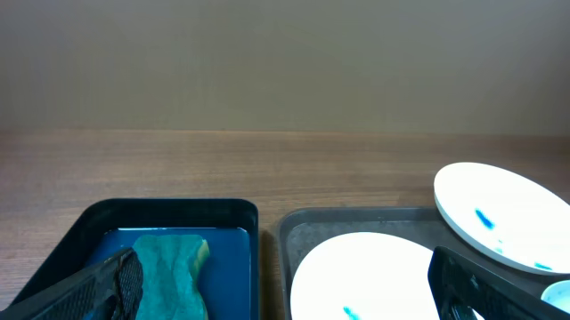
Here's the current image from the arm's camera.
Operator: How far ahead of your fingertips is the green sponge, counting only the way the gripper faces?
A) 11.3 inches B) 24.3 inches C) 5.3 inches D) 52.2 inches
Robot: C) 5.3 inches
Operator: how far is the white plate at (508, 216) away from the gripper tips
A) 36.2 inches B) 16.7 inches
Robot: B) 16.7 inches
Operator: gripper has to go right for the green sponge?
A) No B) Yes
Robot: A) No
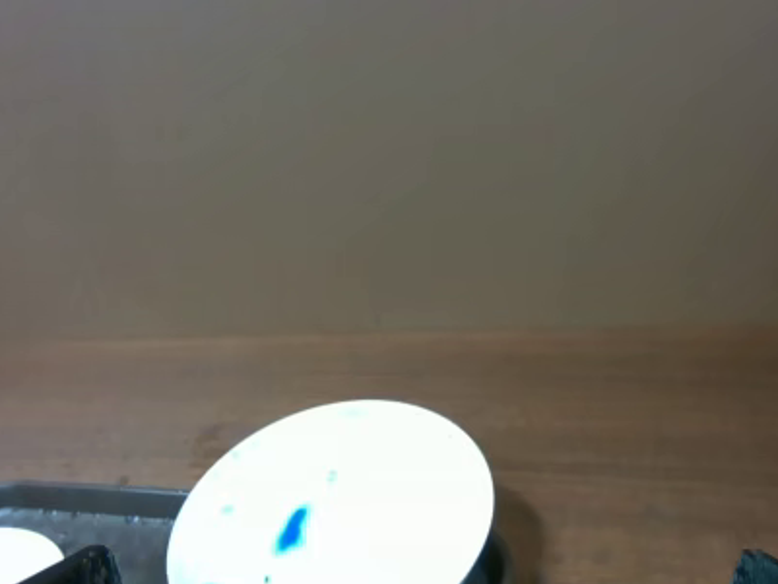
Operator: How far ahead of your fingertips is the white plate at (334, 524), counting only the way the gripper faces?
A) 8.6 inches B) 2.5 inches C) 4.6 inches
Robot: A) 8.6 inches
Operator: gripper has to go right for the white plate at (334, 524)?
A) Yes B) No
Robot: B) No
